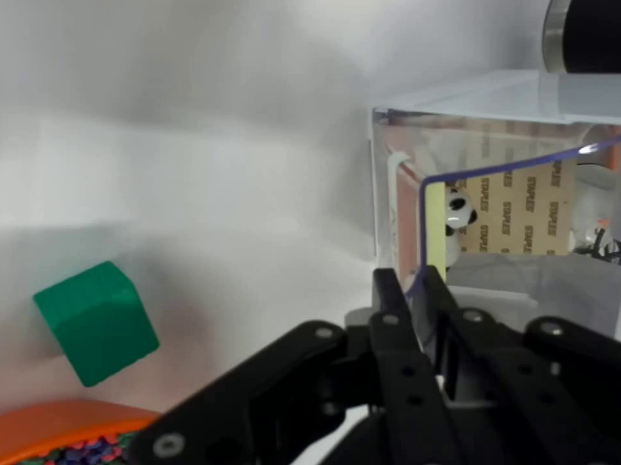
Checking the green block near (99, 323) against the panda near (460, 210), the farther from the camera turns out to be the panda.
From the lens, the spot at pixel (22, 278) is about 173 mm away.
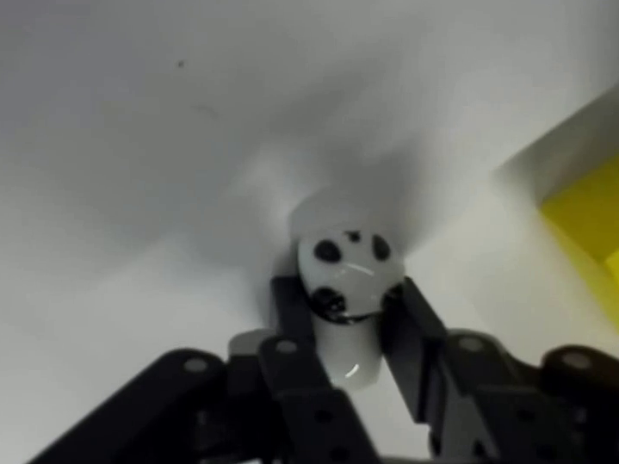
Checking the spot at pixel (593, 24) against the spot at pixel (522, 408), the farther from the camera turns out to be the spot at pixel (593, 24).
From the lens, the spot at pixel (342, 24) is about 143 mm away.
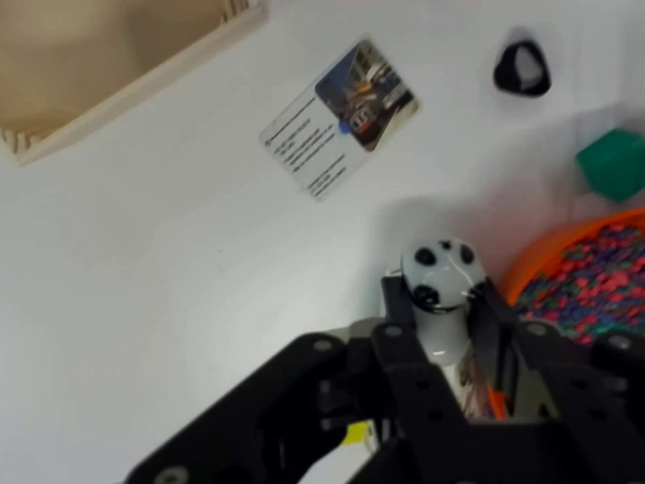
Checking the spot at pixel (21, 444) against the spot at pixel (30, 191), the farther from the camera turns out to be the spot at pixel (21, 444).
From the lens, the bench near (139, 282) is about 323 mm away.
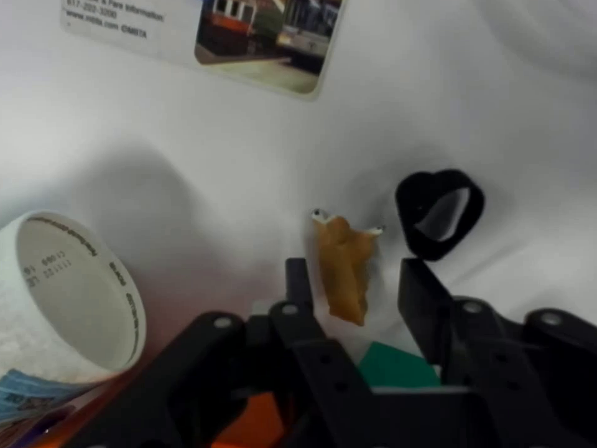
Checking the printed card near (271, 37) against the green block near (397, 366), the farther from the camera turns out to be the green block.
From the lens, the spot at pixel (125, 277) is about 178 mm away.
